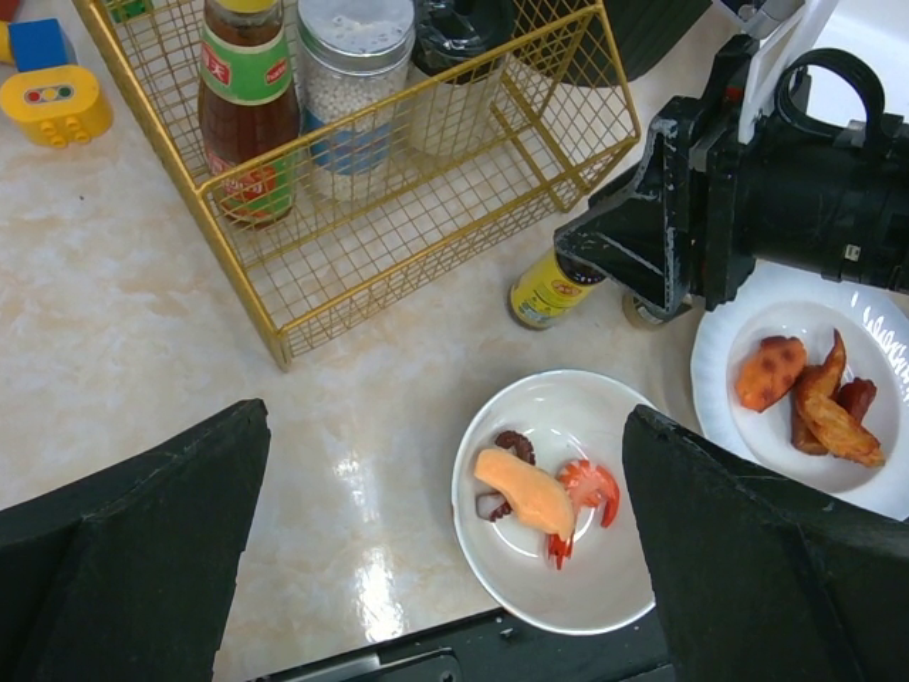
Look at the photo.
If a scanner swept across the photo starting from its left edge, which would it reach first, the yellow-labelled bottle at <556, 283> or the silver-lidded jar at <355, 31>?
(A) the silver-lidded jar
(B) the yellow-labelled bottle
(A) the silver-lidded jar
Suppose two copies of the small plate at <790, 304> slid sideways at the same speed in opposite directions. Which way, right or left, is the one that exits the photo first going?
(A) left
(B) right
(B) right
